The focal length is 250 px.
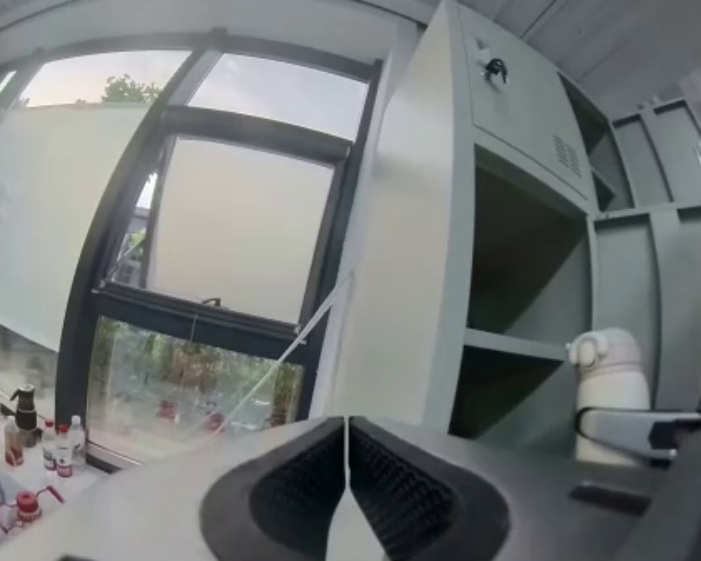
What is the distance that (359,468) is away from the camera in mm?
92

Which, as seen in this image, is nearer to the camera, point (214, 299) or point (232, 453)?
point (232, 453)

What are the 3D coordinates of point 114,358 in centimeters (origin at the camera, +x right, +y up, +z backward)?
(-98.5, -31.6, -78.4)

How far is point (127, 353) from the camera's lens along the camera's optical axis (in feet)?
2.631

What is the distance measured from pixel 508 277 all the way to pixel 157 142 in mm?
1390

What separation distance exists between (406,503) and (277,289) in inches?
39.87

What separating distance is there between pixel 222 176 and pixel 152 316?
0.660m

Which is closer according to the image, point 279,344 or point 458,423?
point 458,423

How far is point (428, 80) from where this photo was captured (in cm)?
37.7

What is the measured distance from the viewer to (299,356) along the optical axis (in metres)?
0.840

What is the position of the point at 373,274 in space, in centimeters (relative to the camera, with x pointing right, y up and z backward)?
(4.0, 1.1, -44.9)

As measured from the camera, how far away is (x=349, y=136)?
1.105 meters

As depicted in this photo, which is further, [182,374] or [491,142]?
[182,374]

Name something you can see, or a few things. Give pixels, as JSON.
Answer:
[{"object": "cup", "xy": [611, 393]}]

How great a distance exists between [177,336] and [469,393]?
89.6 centimetres

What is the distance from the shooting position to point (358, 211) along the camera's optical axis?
85.0cm

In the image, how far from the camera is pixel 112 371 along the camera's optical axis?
0.778 m

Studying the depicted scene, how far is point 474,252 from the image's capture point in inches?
23.96
